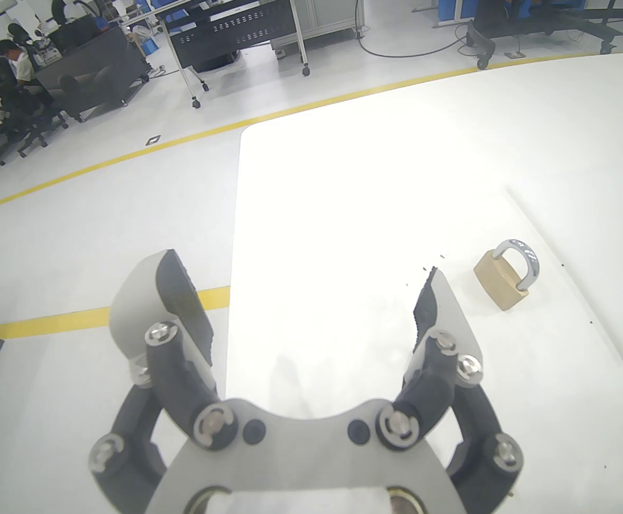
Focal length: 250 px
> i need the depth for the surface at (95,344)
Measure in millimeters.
I'd estimate 1118 millimeters.
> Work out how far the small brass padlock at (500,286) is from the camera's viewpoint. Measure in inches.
8.4 inches, roughly.
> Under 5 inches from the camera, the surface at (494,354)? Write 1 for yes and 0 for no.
0
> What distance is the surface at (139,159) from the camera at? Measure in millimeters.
Roughly 2062 millimeters.
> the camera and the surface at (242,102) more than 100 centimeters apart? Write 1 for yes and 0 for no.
1
